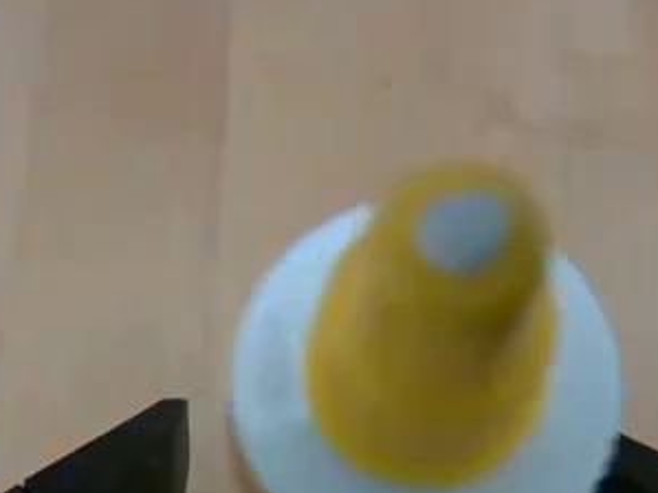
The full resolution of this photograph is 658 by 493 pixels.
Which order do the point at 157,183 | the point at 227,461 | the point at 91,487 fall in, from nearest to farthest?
the point at 91,487
the point at 227,461
the point at 157,183

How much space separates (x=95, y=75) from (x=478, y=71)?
92 millimetres

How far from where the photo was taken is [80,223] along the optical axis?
0.528 feet

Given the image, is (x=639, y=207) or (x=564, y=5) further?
(x=564, y=5)

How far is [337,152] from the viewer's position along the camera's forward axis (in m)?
0.165

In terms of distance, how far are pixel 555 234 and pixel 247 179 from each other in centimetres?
6.9

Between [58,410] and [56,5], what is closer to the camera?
[58,410]

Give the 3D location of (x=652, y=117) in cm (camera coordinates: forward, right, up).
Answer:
(16.6, 7.2, 2.8)

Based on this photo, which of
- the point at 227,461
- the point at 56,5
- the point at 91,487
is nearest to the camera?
the point at 91,487

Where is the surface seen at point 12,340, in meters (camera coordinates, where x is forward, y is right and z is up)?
(0.151, -0.070, -0.020)

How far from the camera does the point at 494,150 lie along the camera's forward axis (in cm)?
16.4

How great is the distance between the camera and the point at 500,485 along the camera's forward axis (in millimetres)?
71

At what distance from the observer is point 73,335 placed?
151 mm

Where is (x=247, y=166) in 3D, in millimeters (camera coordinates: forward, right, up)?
(165, -19, 18)

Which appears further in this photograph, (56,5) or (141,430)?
(56,5)

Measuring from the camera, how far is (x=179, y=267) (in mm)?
156

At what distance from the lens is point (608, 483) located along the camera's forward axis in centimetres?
8.0

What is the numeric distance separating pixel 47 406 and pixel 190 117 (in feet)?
0.242

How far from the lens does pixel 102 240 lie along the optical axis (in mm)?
159

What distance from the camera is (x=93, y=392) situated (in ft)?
0.479

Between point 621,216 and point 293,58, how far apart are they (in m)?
0.083

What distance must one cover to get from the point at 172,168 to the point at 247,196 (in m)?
0.019

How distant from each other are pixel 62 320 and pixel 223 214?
0.139 ft
